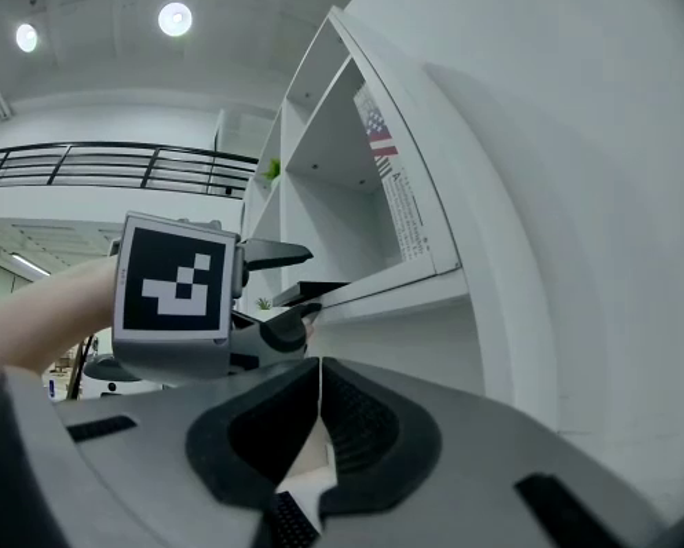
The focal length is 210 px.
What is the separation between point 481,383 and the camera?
1.040 ft

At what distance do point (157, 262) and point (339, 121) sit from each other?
35.4 centimetres

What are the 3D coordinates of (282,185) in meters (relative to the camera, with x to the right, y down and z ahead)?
(-0.122, -0.185, 0.397)

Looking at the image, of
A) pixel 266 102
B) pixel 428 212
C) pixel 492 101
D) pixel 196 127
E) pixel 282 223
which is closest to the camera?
pixel 428 212

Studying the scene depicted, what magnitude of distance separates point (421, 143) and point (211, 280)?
158 millimetres

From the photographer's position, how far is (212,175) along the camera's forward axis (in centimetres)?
255.1

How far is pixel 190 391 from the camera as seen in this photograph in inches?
2.43

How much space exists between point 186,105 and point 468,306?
4933 mm

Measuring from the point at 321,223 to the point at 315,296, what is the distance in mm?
212

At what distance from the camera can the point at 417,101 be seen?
5.12 inches

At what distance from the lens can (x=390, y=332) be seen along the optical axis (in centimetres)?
51.4

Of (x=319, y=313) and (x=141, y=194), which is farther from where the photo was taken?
(x=141, y=194)

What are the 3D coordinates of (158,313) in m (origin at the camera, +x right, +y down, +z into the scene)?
(-0.078, 0.019, 0.070)

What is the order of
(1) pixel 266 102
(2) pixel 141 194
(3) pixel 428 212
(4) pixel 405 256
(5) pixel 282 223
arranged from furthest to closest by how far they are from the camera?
(1) pixel 266 102, (2) pixel 141 194, (5) pixel 282 223, (4) pixel 405 256, (3) pixel 428 212

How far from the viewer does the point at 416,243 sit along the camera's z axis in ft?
0.509

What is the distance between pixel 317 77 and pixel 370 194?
369 millimetres

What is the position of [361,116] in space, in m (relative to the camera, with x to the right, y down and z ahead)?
(0.027, -0.192, 0.215)

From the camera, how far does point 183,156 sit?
2365 mm

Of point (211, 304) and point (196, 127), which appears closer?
point (211, 304)

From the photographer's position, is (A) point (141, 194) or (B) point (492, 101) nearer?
(B) point (492, 101)

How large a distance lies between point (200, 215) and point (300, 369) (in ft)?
8.568

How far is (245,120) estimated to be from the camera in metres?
3.181

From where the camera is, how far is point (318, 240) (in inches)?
15.63
